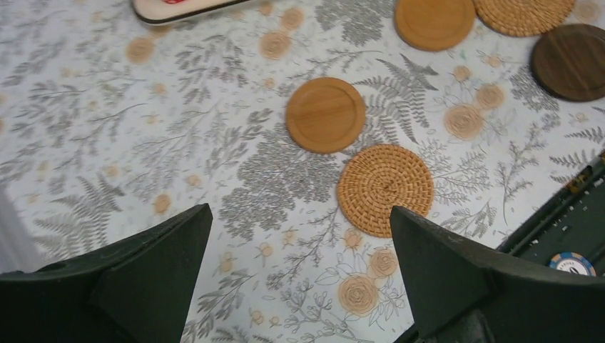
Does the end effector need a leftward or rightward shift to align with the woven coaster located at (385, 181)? right
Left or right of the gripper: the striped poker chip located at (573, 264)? right
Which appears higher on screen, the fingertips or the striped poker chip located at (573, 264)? the fingertips
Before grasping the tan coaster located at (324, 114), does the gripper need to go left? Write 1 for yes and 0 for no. 0
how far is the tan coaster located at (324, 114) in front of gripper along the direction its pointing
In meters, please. 0.193
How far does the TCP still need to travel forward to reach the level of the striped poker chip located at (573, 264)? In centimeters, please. 3.9
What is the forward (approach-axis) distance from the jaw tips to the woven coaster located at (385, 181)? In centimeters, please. 12.2
